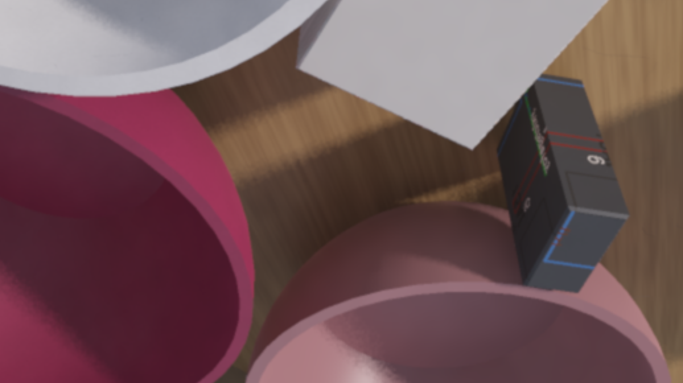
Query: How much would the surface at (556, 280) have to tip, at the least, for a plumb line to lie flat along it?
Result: 90°
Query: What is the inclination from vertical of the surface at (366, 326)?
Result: 90°
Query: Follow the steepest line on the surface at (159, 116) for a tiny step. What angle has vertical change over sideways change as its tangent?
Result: 78°
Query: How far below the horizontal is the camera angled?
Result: 46°
